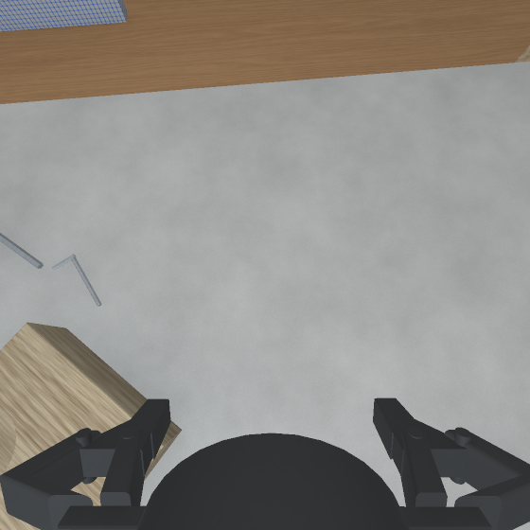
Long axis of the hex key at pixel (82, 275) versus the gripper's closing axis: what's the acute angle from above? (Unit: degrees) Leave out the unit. 55
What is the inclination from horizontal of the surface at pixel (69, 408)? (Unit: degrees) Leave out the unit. 0
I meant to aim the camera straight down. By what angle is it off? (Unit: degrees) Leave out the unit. 16
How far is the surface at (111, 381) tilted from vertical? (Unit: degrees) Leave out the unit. 0
